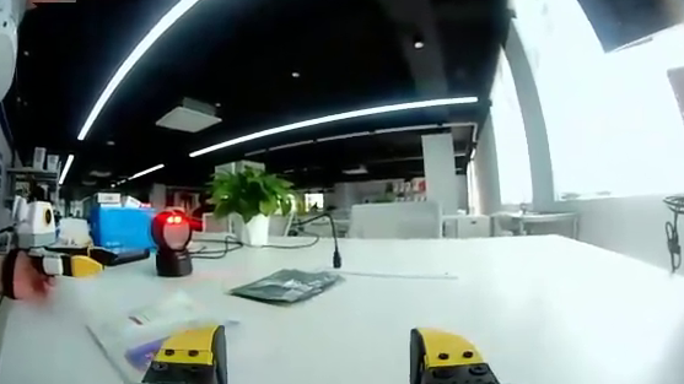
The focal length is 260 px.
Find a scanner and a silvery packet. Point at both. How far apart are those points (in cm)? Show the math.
Scanner: at (173, 236), depth ≈ 45.9 cm
Silvery packet: at (286, 286), depth ≈ 39.8 cm
Difference in the image plane ≈ 25.6 cm
Depth difference = 45.9 − 39.8 = 6.1 cm
Total distance = √(difference in the image plane² + depth difference²) = √(25.6² + 6.1²) = 26.3 cm
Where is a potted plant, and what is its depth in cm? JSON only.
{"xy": [252, 204], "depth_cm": 94.2}
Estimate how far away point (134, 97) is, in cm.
295.9
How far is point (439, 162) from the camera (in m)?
5.169
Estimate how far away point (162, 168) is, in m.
5.244
